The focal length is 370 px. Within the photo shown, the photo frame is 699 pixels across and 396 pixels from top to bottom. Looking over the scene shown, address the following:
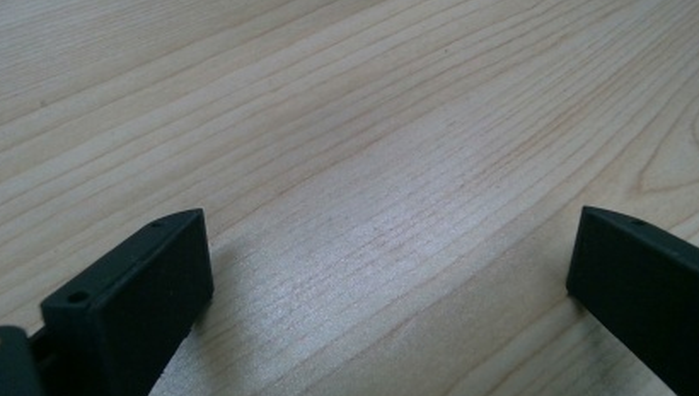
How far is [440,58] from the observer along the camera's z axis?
145 millimetres

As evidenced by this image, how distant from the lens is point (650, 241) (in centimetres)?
6.9

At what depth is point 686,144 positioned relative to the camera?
0.418 feet

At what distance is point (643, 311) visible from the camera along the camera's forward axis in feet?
0.232

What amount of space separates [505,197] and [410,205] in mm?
31

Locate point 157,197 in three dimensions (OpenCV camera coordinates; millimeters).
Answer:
(-62, 0, 119)

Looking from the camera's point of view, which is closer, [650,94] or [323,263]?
[323,263]

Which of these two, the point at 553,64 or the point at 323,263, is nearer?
the point at 323,263

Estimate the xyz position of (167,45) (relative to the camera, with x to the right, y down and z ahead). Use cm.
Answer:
(-7.4, -6.2, 14.9)

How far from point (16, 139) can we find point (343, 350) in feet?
0.443

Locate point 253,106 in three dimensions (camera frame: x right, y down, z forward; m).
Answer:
(-0.035, -0.034, 0.135)

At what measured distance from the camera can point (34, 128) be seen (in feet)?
0.429

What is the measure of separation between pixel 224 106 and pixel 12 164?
7.3 cm

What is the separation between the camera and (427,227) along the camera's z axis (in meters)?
0.115

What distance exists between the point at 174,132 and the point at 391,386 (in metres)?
0.108

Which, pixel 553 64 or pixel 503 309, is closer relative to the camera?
pixel 503 309

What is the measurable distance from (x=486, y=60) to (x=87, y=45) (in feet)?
0.529

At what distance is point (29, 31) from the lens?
153mm

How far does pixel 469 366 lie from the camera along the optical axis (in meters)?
0.097

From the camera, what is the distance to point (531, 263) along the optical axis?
0.360 ft
